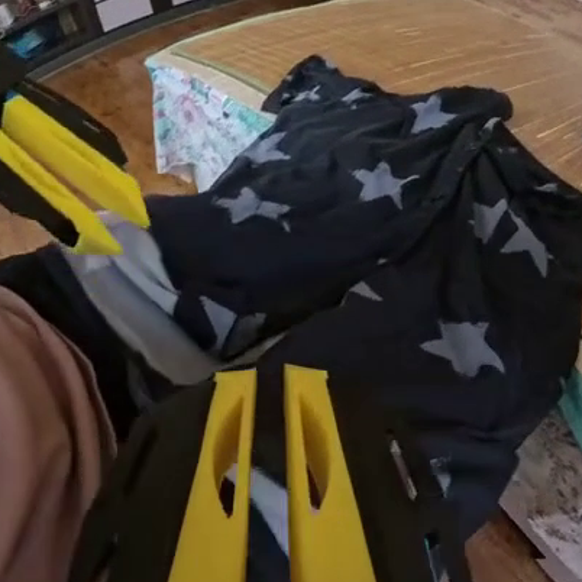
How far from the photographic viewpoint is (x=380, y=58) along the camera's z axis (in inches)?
46.79

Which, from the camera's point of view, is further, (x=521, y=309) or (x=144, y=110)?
(x=144, y=110)

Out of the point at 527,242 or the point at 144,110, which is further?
the point at 144,110

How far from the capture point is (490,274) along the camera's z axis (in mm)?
612

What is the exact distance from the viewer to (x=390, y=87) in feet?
3.463

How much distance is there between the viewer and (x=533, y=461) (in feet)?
2.462

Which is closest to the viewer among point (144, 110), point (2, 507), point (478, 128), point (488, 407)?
point (2, 507)

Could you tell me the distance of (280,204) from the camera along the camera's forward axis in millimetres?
693

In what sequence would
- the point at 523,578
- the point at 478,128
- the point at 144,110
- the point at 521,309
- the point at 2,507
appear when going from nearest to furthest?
the point at 2,507, the point at 521,309, the point at 478,128, the point at 523,578, the point at 144,110

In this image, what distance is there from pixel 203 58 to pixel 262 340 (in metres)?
1.121

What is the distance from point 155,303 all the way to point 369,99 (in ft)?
2.461

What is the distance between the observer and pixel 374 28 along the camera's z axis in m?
1.382

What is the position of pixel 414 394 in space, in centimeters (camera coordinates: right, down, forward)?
(14.6, 11.6, 45.3)

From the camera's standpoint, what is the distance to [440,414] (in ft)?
1.448

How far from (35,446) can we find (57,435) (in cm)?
3.4

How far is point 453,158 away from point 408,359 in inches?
19.11

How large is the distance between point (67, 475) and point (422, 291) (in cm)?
51.7

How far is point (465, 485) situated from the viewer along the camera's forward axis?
412mm

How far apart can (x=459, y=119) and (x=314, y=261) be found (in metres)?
0.546

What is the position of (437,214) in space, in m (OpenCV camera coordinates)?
(0.256, -0.140, 0.697)

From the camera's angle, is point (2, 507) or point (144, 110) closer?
point (2, 507)

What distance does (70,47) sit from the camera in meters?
3.743

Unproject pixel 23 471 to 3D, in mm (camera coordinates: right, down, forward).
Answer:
(-213, 132, 256)
